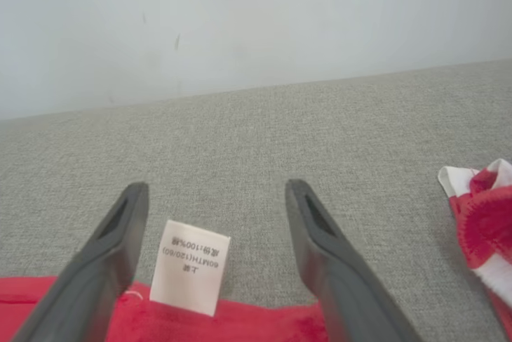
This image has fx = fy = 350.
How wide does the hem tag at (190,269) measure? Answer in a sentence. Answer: A gripper closing on the hem tag at (190,269) needs an opening of about 2.6 centimeters.
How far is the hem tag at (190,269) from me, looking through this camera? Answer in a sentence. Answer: The hem tag at (190,269) is at a depth of 13.0 centimeters.
